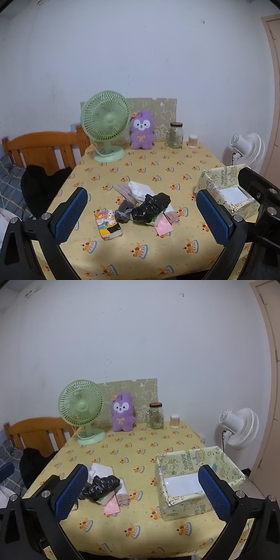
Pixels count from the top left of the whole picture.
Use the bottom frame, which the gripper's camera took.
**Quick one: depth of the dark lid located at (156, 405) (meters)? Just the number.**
0.716

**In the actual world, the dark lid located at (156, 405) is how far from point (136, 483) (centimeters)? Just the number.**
45.1

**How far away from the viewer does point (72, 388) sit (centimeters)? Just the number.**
50.8

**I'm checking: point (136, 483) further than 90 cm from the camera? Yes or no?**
no

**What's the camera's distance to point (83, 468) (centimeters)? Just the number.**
9.9

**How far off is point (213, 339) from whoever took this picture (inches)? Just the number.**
26.2

